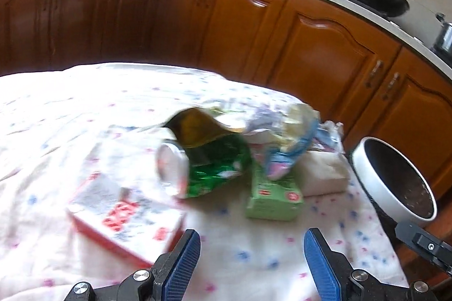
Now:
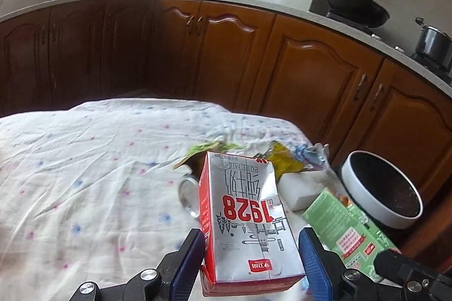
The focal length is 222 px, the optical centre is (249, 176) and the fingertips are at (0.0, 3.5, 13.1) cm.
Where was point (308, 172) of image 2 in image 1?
[317, 152]
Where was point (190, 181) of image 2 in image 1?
[169, 148]
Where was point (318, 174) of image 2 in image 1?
[329, 155]
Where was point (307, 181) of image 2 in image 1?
[317, 162]
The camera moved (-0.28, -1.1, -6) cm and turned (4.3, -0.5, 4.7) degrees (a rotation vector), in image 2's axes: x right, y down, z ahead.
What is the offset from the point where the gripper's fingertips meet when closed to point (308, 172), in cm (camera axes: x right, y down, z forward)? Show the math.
In image 1: (317, 152)
Lens distortion: small
Without the rotation = (317, 152) rotated by (-4.3, 0.5, -4.7) degrees = (317, 163)
Disparity in x = 317 - 308 = 9 px, too small to triangulate
Depth ~ 33.0 cm
Right of the camera = (x - centre x) * depth / focal length = (308 - 249) * 33.0 / 222 = 8.8 cm
Down from the camera = (y - centre y) * depth / focal length = (172 - 176) * 33.0 / 222 = -0.6 cm
Offset = (right, down, depth) - fingertips = (8.8, -0.6, 33.0) - (0.0, 3.5, 13.1) = (8.8, -4.1, 19.9) cm
Would the fingertips close on that exact spot? no
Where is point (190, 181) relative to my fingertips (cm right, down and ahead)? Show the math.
In image 1: (169, 148)
Lens distortion: too large to triangulate
Depth ~ 24.3 cm
Right of the camera ~ -6.6 cm
Down from the camera ~ 0.6 cm
Offset = (right, down, depth) - fingertips = (-6.6, 0.6, 24.3) - (0.0, 3.5, 13.1) = (-6.6, -2.9, 11.2) cm
Would the fingertips close on that exact spot? no
